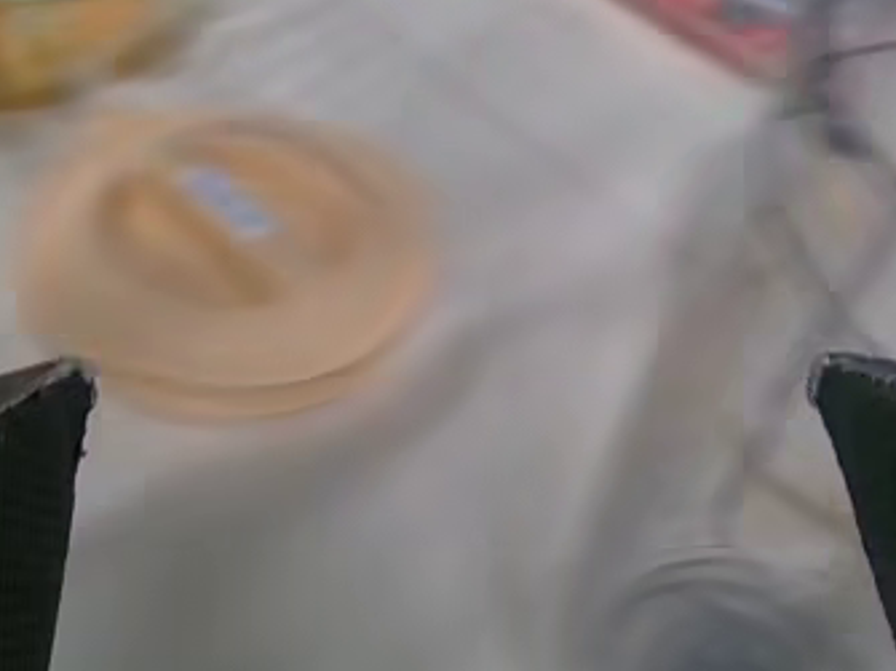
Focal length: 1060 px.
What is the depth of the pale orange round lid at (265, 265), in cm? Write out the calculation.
Actual span ~ 12.7 cm
Endpoints: (23, 251), (432, 275)
Span in pixels = sqrt((432 - 23)**2 + (275 - 251)**2) = 410 px
Distance from the camera = focal length * actual span / span in pixels = 1060 * 12.7 / 410 = 32.8 cm
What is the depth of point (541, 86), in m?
0.458
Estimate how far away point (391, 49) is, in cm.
46.1
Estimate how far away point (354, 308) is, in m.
0.323
